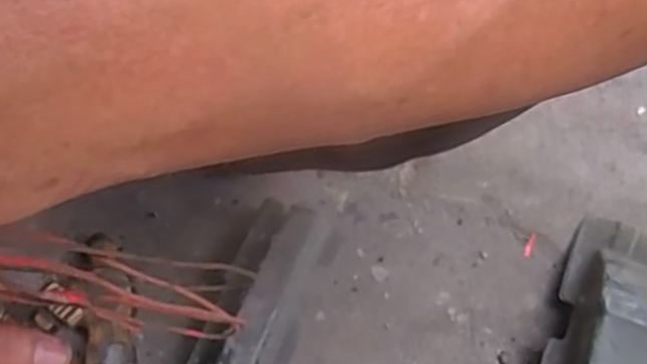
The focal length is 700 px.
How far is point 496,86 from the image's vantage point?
15.0cm

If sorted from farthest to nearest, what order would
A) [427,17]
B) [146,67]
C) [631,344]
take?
[631,344] > [427,17] > [146,67]

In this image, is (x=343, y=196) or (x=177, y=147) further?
(x=343, y=196)

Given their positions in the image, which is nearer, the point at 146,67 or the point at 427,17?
the point at 146,67

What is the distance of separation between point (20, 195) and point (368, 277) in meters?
0.479

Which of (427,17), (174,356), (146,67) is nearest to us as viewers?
(146,67)

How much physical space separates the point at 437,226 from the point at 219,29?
1.630 feet

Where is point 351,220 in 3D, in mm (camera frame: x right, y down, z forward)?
(24, 33, 594)

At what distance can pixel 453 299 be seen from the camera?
0.576 metres

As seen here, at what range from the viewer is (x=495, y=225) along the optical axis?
58.9 cm

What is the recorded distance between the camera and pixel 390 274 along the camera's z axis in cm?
58.2

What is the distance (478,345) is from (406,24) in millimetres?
477

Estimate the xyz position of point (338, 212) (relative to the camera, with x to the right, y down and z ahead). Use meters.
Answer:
(0.012, 0.026, 0.596)

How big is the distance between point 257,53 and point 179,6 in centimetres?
1.6

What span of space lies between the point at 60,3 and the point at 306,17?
39 millimetres

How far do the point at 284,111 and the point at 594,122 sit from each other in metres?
0.517

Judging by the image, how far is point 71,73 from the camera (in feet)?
0.344

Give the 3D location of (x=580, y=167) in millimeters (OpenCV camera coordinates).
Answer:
(215, -11, 589)

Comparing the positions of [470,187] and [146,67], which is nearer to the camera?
[146,67]

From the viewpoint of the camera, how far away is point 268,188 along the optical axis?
0.596 metres

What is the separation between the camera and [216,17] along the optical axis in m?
0.111

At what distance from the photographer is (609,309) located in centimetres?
50.9

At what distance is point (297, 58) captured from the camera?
12.3 cm
